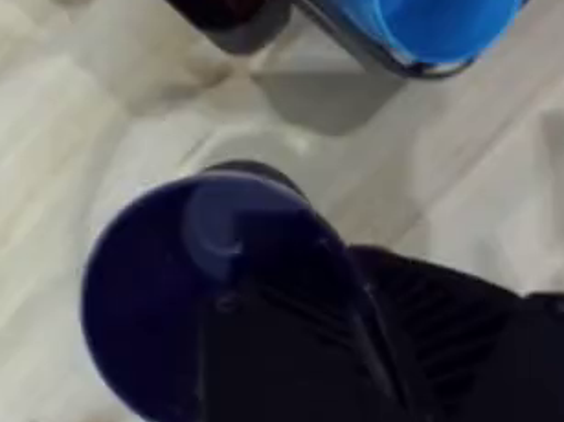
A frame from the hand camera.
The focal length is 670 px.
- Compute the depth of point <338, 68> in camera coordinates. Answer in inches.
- I'd say 17.4 inches.
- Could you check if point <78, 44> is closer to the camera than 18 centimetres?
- Nope.
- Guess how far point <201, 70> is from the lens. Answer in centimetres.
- Maybe 43.8 centimetres.
